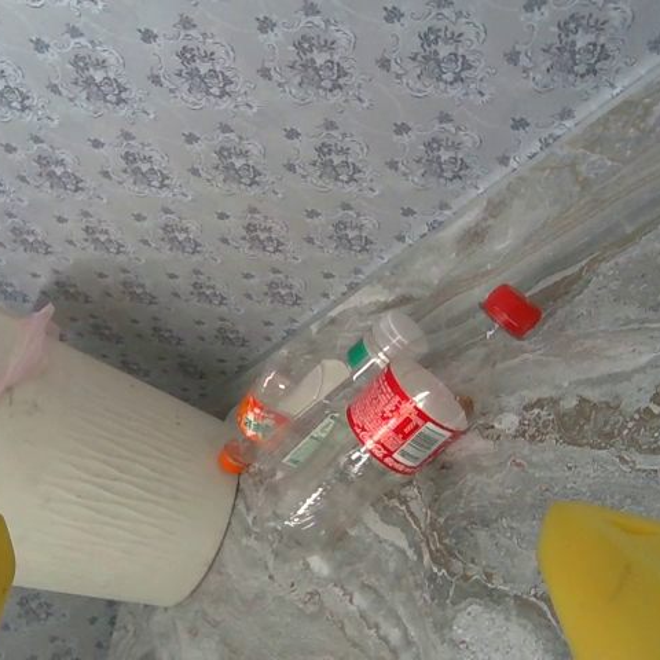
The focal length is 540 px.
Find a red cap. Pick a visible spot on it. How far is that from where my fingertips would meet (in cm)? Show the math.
Where the fingertips would meet: at (276, 533), depth ≈ 9.3 cm
Red cap: at (512, 310), depth ≈ 29.7 cm
Ahead = object depth - fingertip depth = 29.7 - 9.3 = 20.4 cm
Right of the fingertips ≈ 13.4 cm
Down from the fingertips ≈ -4.7 cm
Total distance = √(ahead² + right² + down²) = √(20.4² + 13.4² + (-4.7)²) = 24.9 cm
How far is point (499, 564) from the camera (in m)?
0.286
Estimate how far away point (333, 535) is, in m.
0.411
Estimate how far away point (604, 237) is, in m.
0.316
